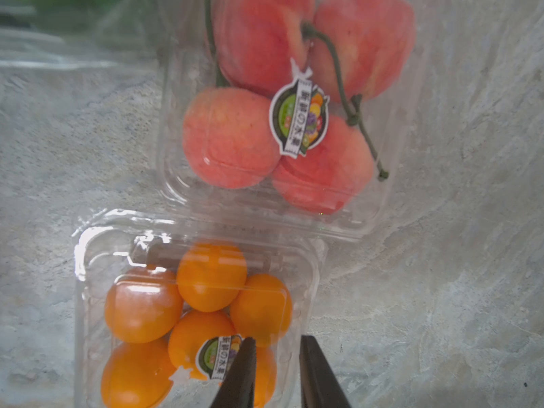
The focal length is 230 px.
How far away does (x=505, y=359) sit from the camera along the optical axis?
201 mm

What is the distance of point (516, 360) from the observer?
8.05 inches

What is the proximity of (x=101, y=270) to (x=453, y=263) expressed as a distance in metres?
0.232

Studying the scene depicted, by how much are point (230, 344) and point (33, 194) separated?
11.5 centimetres

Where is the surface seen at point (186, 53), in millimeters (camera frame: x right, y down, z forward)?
(-39, -64, 111)

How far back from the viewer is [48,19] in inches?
3.92

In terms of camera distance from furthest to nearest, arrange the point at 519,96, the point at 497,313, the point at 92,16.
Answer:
the point at 497,313 → the point at 519,96 → the point at 92,16

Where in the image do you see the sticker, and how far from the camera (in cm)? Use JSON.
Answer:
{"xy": [213, 356], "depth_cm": 11.2}

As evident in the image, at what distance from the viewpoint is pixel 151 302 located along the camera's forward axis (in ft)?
0.363

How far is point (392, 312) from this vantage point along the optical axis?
0.164m

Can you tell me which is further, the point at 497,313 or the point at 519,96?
the point at 497,313

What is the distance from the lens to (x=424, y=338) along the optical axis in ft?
0.576

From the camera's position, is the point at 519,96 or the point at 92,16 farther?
the point at 519,96

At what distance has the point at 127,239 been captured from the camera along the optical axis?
12.0 cm

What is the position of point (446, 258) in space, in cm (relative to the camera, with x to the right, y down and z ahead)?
(13.0, 3.8, 16.5)

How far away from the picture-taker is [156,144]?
0.378 ft

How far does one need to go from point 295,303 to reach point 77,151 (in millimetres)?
140

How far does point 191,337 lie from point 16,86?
0.128 meters
